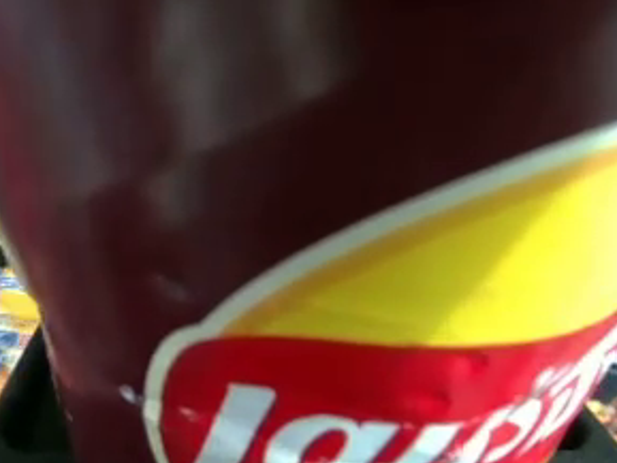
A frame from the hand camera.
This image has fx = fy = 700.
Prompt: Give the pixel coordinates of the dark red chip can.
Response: (289, 133)

